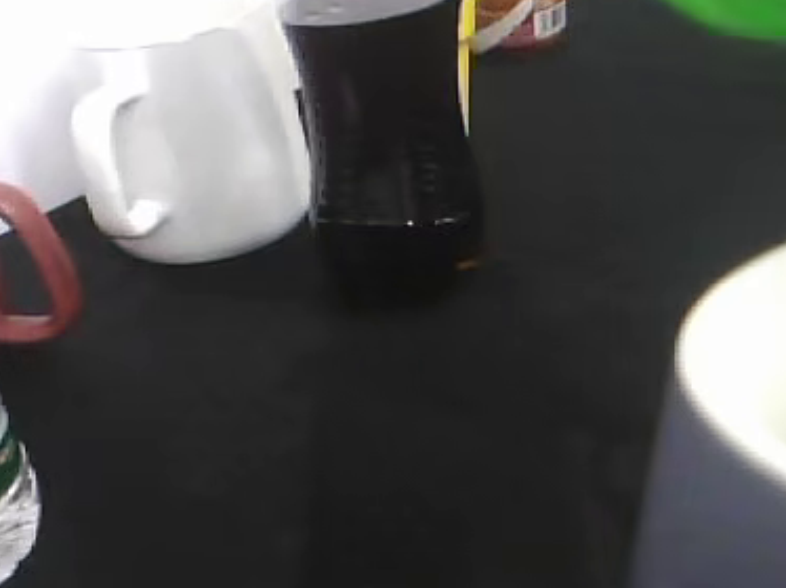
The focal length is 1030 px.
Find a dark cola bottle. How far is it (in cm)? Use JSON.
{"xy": [383, 116], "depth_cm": 33.2}
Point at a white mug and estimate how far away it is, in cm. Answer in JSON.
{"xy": [196, 139], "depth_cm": 39.9}
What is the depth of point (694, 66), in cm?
50.2
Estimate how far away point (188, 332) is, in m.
0.369
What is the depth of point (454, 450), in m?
0.286
